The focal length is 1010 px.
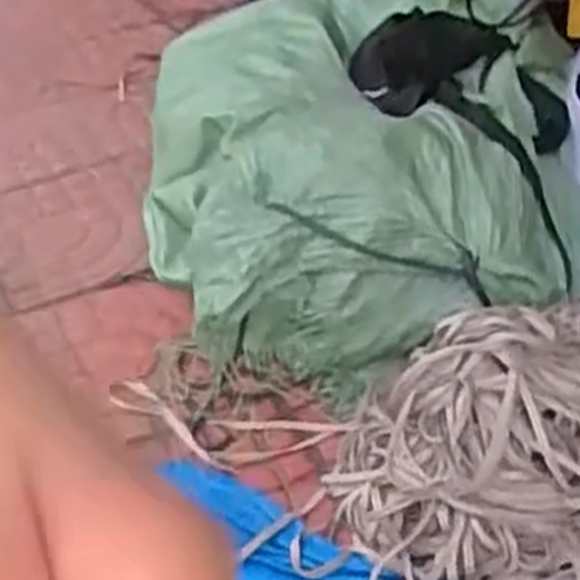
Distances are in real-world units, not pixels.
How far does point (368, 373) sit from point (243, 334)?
13.9 cm

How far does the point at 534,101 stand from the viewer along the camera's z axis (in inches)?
49.03

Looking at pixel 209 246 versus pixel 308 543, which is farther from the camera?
pixel 209 246

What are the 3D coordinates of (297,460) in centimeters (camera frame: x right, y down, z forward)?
(0.9, 17.4, 103.5)

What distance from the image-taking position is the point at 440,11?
1.222 meters

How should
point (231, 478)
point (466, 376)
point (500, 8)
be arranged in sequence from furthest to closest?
point (500, 8) > point (231, 478) > point (466, 376)

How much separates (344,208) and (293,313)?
12.3cm

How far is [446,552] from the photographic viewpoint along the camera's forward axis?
88.0 centimetres

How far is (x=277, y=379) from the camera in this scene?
3.596 feet

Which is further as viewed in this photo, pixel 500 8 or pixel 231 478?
pixel 500 8

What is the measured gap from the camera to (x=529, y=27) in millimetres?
1206

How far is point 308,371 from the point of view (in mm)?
1084

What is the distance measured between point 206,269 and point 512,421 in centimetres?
34.5

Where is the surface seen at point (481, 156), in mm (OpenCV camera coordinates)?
(207, -143, 1070)

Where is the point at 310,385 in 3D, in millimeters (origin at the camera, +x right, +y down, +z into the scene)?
(23, 104, 1091)

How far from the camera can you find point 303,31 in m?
1.181

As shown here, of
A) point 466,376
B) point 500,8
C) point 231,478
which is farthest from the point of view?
point 500,8

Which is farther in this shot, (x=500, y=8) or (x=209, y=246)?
(x=500, y=8)

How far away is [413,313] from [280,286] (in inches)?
5.45

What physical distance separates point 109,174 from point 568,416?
0.797m

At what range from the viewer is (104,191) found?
1.448m

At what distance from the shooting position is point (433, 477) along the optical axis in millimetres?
906

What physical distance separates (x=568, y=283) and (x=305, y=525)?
38.8 cm
